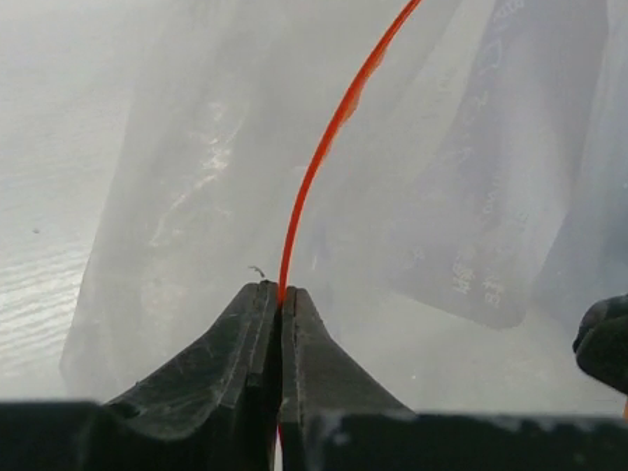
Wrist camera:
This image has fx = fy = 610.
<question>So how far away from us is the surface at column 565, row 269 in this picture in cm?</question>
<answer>40.6 cm.</answer>
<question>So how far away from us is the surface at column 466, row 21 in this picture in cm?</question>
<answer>41.6 cm.</answer>
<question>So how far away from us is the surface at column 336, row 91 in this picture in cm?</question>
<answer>37.5 cm.</answer>
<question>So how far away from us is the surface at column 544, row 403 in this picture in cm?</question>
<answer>38.6 cm.</answer>
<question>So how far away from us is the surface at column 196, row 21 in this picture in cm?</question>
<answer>36.1 cm.</answer>
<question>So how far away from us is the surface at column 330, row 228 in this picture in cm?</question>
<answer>36.6 cm.</answer>
